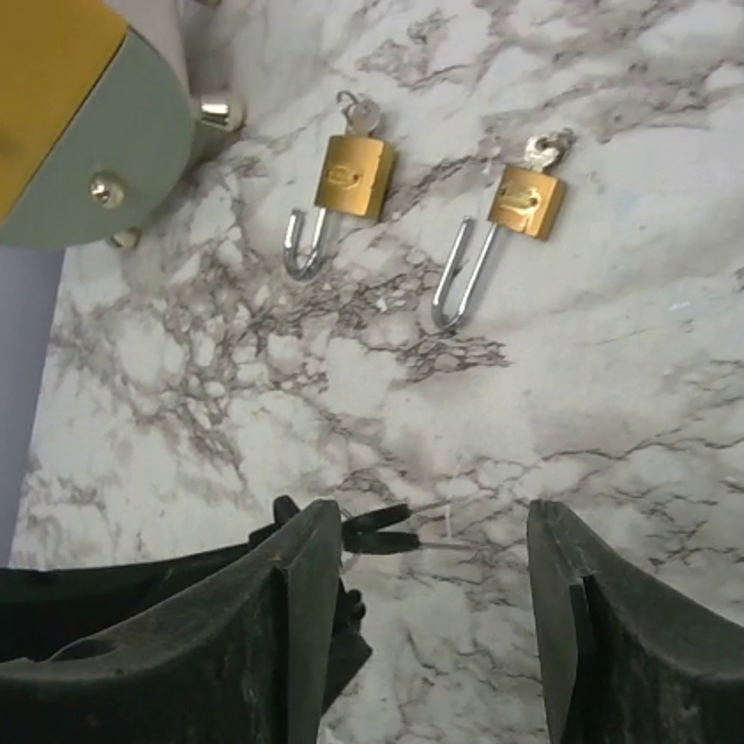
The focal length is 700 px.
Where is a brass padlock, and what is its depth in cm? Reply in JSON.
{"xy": [527, 198], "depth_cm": 29.4}
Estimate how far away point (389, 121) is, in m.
0.377
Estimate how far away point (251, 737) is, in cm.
8.2
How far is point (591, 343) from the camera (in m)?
0.281
